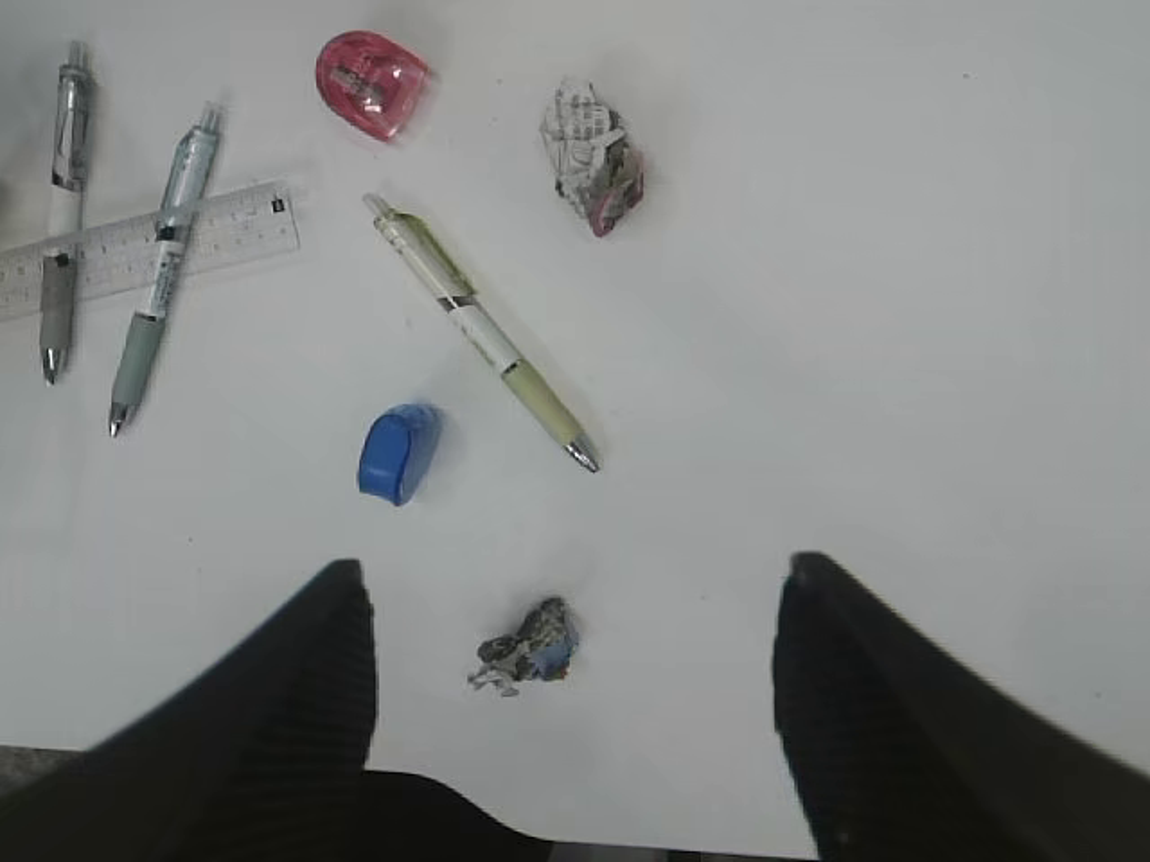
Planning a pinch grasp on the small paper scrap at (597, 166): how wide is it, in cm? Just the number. 3.6
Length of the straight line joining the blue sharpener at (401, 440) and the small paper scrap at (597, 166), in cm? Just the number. 13.2
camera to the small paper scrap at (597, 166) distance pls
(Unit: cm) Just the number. 34.9
